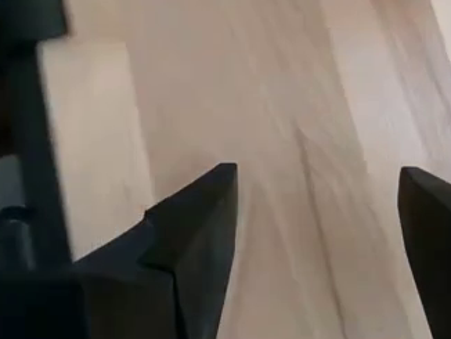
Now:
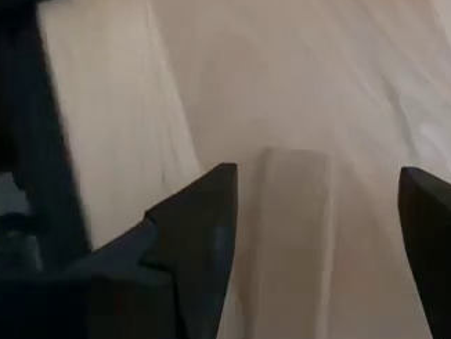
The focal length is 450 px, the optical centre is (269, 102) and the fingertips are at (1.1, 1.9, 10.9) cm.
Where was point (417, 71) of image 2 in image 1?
[320, 123]
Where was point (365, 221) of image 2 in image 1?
[270, 233]
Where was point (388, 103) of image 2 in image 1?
[296, 146]
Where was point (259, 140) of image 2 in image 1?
[197, 165]
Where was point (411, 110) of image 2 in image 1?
[312, 152]
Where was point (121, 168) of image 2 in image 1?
[95, 177]
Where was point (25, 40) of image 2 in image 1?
[28, 71]
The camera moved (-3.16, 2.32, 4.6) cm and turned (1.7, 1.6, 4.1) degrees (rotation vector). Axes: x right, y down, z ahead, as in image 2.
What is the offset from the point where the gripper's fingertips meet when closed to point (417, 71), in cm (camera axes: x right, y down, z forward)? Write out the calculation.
Same point in image 1: (320, 123)
Lens distortion: small
With the camera's turn undone = (320, 123) rotated by (-1.7, -1.6, -4.1) degrees = (309, 133)
Disparity in x = 309 - 417 = -108 px
Pixels from centre = 309 - 269 = 40 px
Depth = (focal length * move right - pixels from centre * move ahead) / disparity = (450 * (-3.16) - 40 * 4.6) / (-108) = (-1422 - 184) / (-108) = -1606 / (-108) = 14.9 cm
Right of the camera = (x - centre x) * depth / focal length = (417 - 269) * 14.9 / 450 = 4.9 cm
Down from the camera = (y - centre y) * depth / focal length = (71 - 102) * 14.9 / 450 = -1.0 cm
From the fingertips = (right, down, depth) - fingertips = (4.9, -1.0, 14.9) - (1.1, 1.9, 10.9) = (3.8, -2.9, 4.0) cm
If I closed now, would that point be between the fingertips? no
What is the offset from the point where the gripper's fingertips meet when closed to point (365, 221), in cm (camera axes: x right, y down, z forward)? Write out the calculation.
Same point in image 1: (270, 233)
Lens distortion: small
With the camera's turn undone = (270, 233) rotated by (-1.7, -1.6, -4.1) degrees = (267, 248)
Disparity in x = 267 - 365 = -98 px
Pixels from centre = 267 - 269 = -2 px
Depth = (focal length * move right - pixels from centre * move ahead) / disparity = (450 * (-3.16) - (-2) * 4.6) / (-98) = (-1422 - (-9.2)) / (-98) = -1412.8 / (-98) = 14.4 cm
Right of the camera = (x - centre x) * depth / focal length = (365 - 269) * 14.4 / 450 = 3.1 cm
Down from the camera = (y - centre y) * depth / focal length = (221 - 102) * 14.4 / 450 = 3.8 cm
From the fingertips = (right, down, depth) - fingertips = (3.1, 3.8, 14.4) - (1.1, 1.9, 10.9) = (2.0, 1.9, 3.5) cm
If I closed now, would that point be between the fingertips? no
